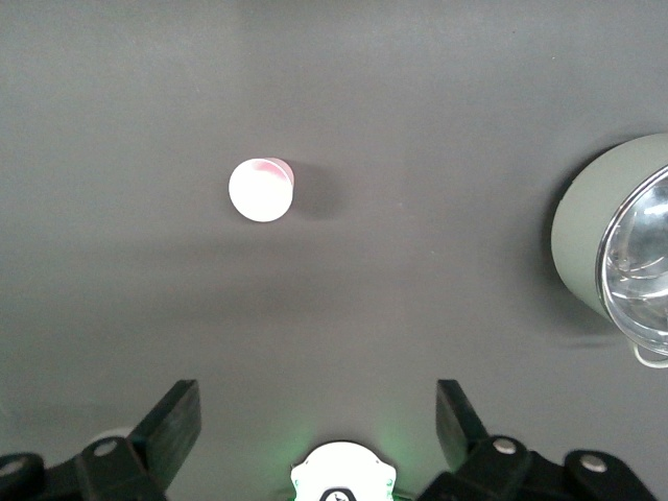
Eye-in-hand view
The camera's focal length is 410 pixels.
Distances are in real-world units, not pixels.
Between the spot at <395, 444> and the spot at <316, 368>, the distance is 0.205 metres.
Between the spot at <316, 368> and the spot at <519, 36>, the object deeper in the scene is the spot at <316, 368>.
Of the spot at <269, 254> and the spot at <395, 444>, the more remote from the camera is the spot at <395, 444>.
